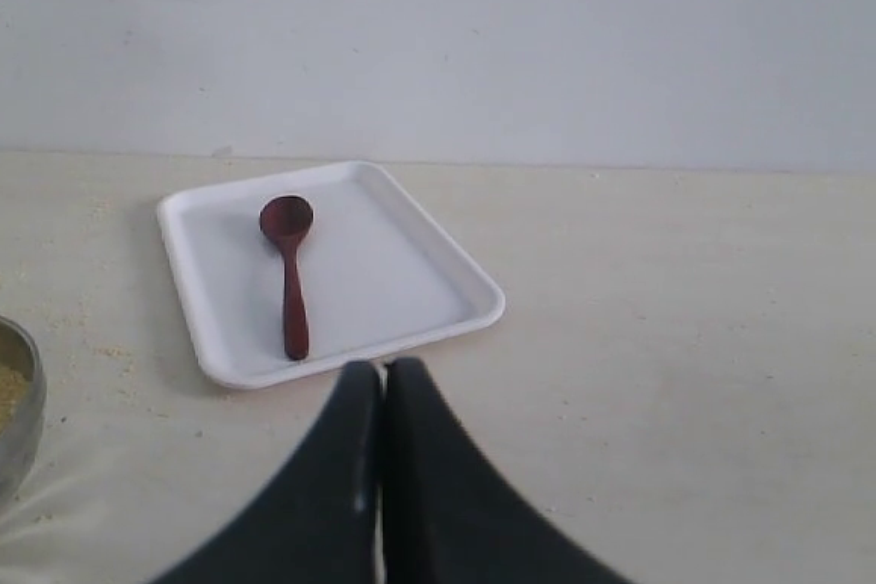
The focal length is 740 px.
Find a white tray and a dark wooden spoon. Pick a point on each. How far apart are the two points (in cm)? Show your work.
White tray: at (389, 286), depth ≈ 51.5 cm
Dark wooden spoon: at (286, 215), depth ≈ 57.5 cm
Difference in the image plane ≈ 9.3 cm
Depth difference = 57.5 - 51.5 = 6.0 cm
Total distance = sqrt(difference in the image plane^2 + depth difference^2) = sqrt(9.3^2 + 6.0^2) = 11.1 cm
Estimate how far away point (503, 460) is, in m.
0.38
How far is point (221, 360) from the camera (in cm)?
44.1
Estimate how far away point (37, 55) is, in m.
0.68
